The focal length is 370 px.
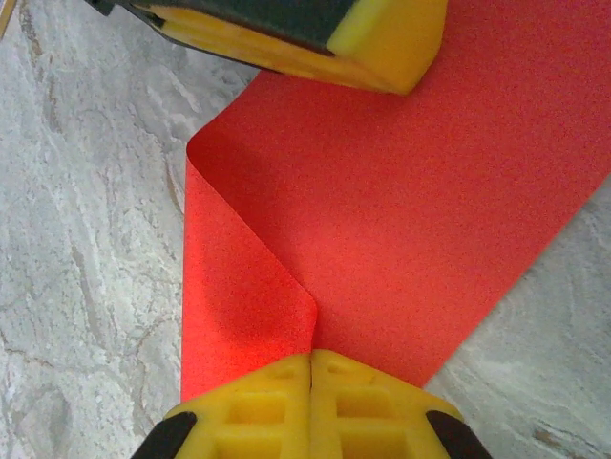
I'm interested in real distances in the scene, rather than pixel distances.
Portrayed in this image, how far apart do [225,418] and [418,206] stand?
0.206 feet

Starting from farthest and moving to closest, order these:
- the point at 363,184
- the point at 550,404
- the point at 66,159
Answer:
the point at 66,159 → the point at 363,184 → the point at 550,404

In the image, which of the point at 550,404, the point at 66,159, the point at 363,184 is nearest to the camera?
the point at 550,404

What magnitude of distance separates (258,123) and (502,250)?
0.079 meters

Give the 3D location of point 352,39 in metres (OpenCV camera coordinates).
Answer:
(0.008, -0.032, 0.063)

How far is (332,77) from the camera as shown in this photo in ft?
0.296

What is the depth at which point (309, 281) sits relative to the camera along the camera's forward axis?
4.05 inches

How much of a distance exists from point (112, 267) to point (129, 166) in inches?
1.58

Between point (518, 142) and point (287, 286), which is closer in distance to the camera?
point (518, 142)

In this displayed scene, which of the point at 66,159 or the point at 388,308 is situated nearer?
the point at 388,308

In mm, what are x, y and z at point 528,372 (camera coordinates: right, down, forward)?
(48, 31, 79)

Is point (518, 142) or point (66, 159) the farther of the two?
point (66, 159)

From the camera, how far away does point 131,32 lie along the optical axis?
0.161 metres

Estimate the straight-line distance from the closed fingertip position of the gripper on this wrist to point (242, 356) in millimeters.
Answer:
26

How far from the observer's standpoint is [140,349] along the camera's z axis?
5.16 inches

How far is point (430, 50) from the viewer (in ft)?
0.283

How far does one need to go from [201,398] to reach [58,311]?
12.0 centimetres

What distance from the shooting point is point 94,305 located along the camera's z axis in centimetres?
14.6

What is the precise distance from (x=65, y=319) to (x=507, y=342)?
16.1cm

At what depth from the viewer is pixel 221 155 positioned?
4.83 inches

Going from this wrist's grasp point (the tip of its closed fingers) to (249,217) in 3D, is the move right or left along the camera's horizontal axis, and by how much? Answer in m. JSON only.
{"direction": "left", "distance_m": 0.019}

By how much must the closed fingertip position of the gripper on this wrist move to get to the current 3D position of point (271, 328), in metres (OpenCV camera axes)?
(-0.011, -0.007, 0.013)

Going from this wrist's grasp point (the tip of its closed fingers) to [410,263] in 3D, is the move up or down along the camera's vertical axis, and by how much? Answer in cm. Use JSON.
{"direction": "up", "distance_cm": 2.7}

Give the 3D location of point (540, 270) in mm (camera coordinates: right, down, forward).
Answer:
(51, 9, 81)

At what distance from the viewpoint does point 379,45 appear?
0.226 feet

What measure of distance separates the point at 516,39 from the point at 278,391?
0.095 m

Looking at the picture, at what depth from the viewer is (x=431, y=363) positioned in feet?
0.284
